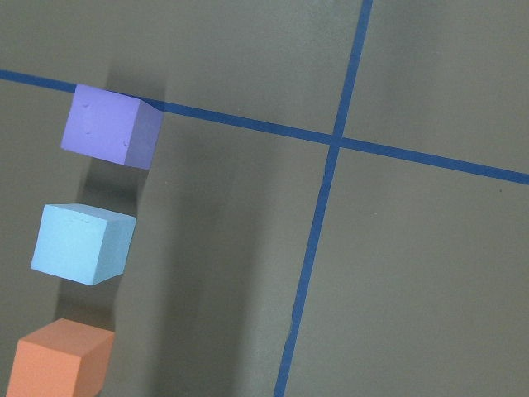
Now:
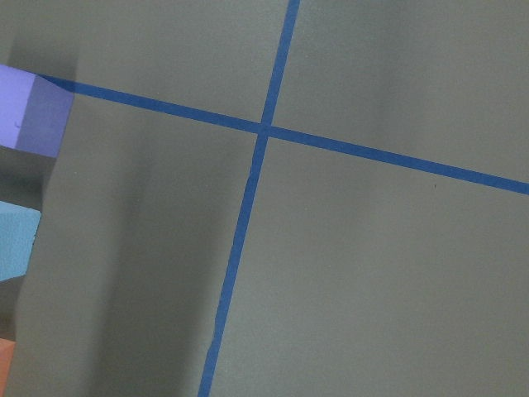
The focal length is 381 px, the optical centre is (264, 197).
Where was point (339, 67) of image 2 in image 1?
[406, 81]
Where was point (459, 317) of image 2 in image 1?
[525, 316]
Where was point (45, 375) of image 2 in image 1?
[141, 361]
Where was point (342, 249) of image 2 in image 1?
[410, 251]
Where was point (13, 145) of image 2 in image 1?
[123, 162]
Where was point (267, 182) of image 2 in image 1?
[338, 189]
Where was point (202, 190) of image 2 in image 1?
[279, 197]
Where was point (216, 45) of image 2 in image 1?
[291, 65]
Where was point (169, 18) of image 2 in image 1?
[247, 41]
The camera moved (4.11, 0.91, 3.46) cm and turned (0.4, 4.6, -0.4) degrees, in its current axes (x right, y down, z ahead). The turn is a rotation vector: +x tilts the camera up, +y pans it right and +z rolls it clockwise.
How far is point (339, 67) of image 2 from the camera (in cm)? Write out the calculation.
In image 1: (406, 81)
Lens distortion: small
With the camera's turn undone = (406, 81) rotated by (-0.4, -4.6, 0.4) degrees = (373, 88)
Shift in x = 373 − 339 = 34 px
Pixels from centre = 373 − 264 = 109 px
Depth = (focal length × move right − pixels from centre × move ahead) / shift = (381 × 4.11 − 109 × 3.46) / 34 = (1565.91 − 377.14) / 34 = 1188.77 / 34 = 35.0 cm
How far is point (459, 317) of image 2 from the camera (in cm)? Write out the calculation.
In image 1: (525, 316)
Lens distortion: small
With the camera's turn undone = (525, 316) rotated by (-0.4, -4.6, 0.4) degrees = (482, 315)
Shift in x = 482 − 459 = 23 px
Pixels from centre = 482 − 264 = 218 px
Depth = (focal length × move right − pixels from centre × move ahead) / shift = (381 × 4.11 − 218 × 3.46) / 23 = (1565.91 − 754.28) / 23 = 811.63 / 23 = 35.3 cm
